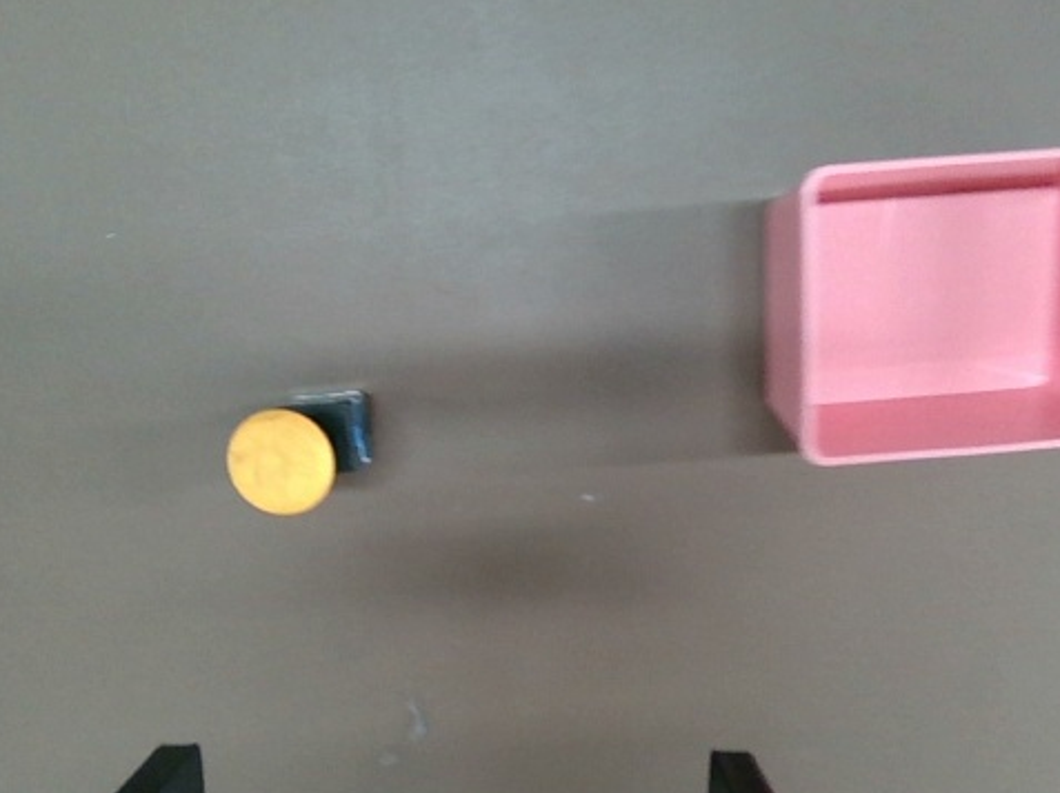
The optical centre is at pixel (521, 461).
(1) Express the location of the yellow button relative to the camera as a 3D vector in cm, with the axes being x forward, y left, z up.
Solution: (30.6, 8.5, 0.3)
